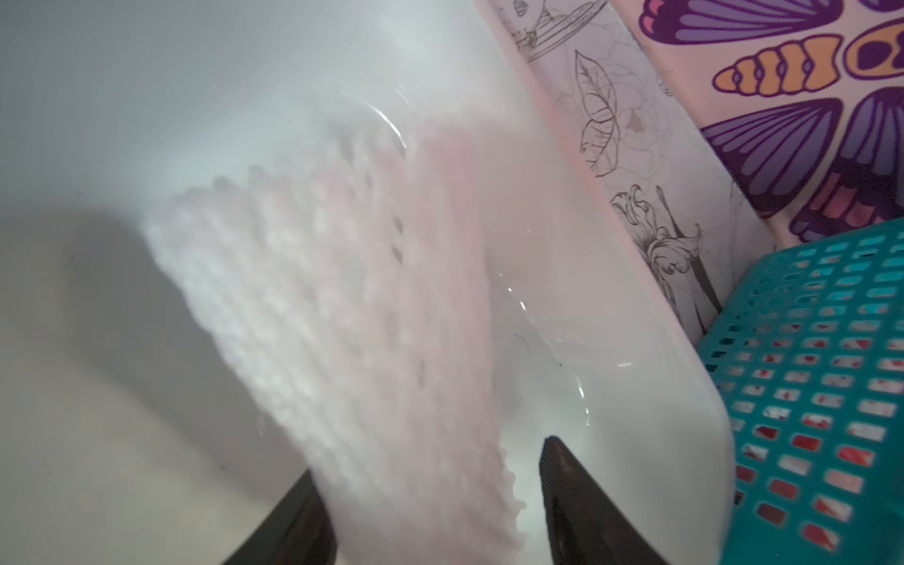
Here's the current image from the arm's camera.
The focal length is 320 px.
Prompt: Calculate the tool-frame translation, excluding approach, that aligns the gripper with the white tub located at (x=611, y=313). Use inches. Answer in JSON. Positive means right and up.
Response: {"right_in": 2.5, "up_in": 0.9}

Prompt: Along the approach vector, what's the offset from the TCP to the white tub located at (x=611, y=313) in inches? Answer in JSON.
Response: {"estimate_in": 1.6}

